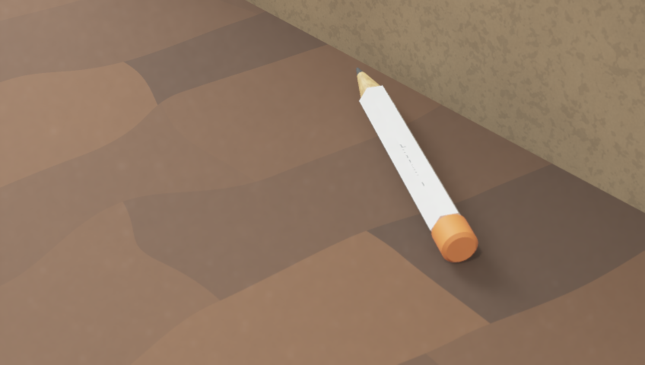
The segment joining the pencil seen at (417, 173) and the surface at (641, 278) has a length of 7 centimetres.
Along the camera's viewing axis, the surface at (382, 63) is 38 centimetres out.
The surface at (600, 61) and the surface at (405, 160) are 6 centimetres apart.
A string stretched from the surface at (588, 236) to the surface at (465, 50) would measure 8 centimetres.
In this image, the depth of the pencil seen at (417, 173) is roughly 32 centimetres.
